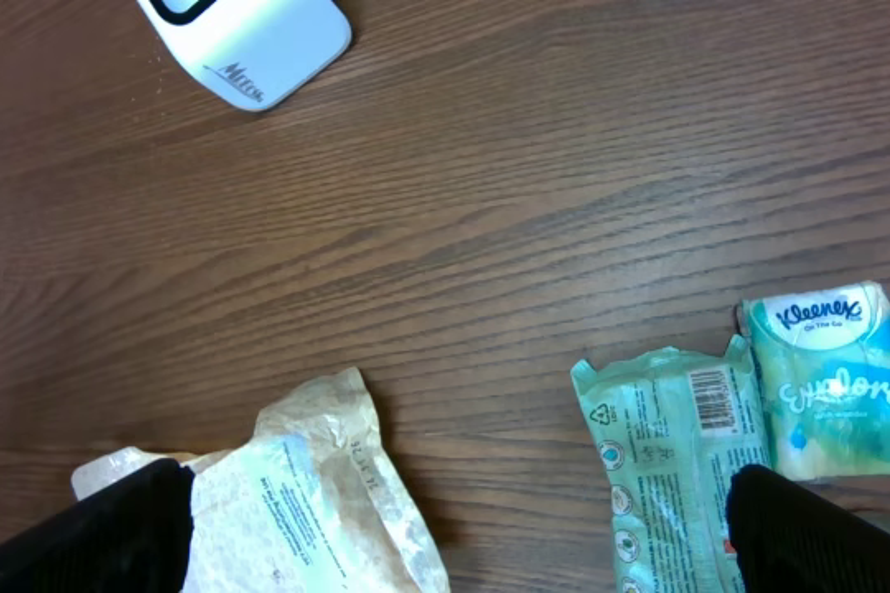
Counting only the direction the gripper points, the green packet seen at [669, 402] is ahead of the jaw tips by 5 inches.
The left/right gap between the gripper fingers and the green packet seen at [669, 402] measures 3 inches right.
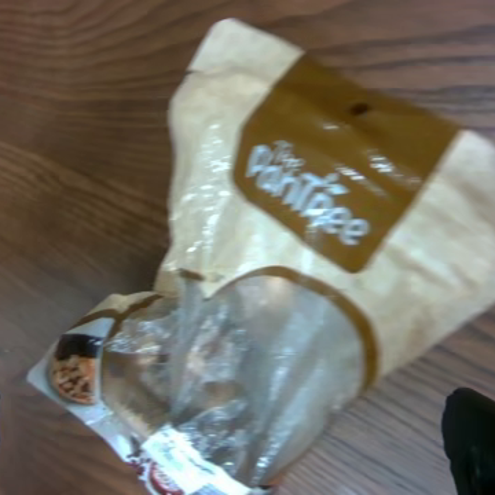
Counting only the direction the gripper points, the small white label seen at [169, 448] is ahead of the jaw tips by 3 inches.
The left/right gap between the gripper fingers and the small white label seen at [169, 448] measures 1 inch left.
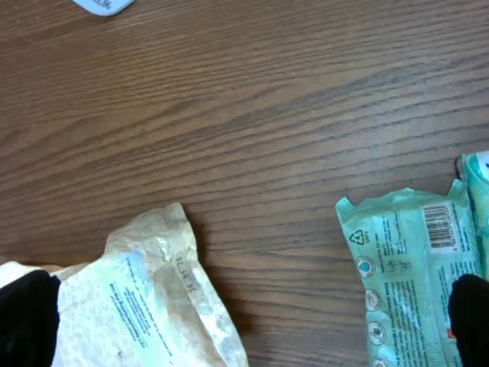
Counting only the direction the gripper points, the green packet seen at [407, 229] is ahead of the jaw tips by 5 inches.
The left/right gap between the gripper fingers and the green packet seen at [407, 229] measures 3 inches right.
